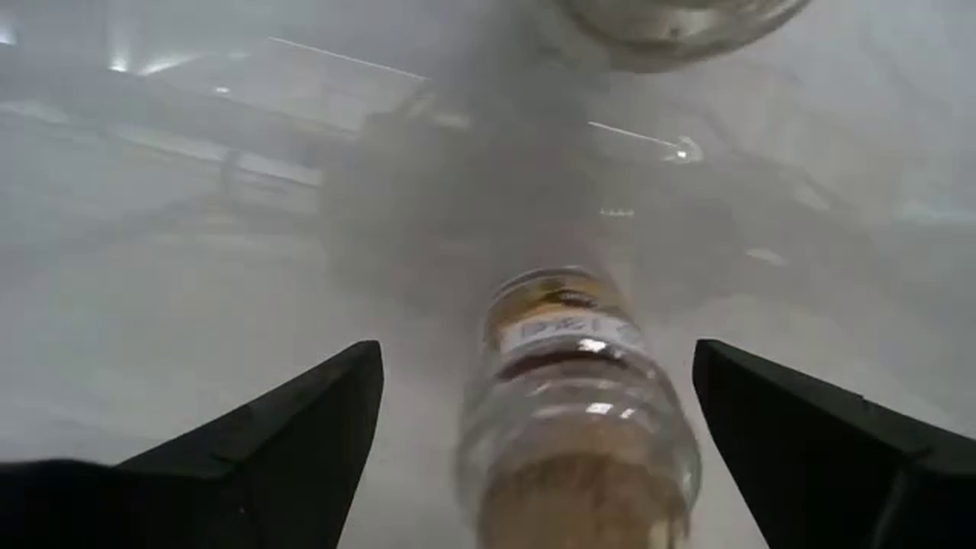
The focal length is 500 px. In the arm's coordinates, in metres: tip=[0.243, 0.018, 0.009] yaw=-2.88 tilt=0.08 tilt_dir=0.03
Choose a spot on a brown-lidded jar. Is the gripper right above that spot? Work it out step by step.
Brown-lidded jar: at (577, 400)
Going straight down, the gripper lands at: (544, 360)
Offset right in the image ≈ 0.003 m
Offset up in the image ≈ 0.013 m (as if seen from straight overhead; perspective puts the point's pixel below the landing spot)
Image right, in the arm's axes = (cos(yaw), sin(yaw)) = (cos(-2.88), sin(-2.88)) = (-0.966, -0.259)
Image up, in the arm's axes = (-sin(yaw), cos(yaw)) = (0.259, -0.966)
Move = offset right · image right + offset up · image up = 0.003 · (-0.966, -0.259) + 0.013 · (0.259, -0.966) = (0.000, -0.013) m
Target = tip + move = (0.243, 0.018) + (0.000, -0.013) = (0.243, 0.005) m
Length of the move = √(0.000² + (-0.013)²) = 0.013 m
Lined up (within 0.02 m)? 0.013 < 0.02, so yes
